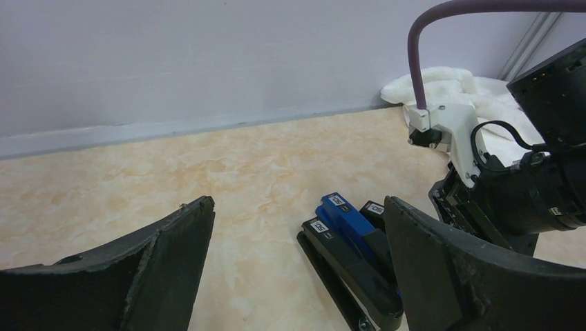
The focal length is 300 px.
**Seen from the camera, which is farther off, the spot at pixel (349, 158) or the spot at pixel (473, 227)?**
the spot at pixel (349, 158)

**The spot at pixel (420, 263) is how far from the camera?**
approximately 10.5 centimetres

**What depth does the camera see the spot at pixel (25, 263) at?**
approximately 32.2 centimetres

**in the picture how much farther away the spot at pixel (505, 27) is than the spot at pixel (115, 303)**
approximately 54.9 centimetres

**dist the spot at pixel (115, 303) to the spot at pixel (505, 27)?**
approximately 79.5 centimetres

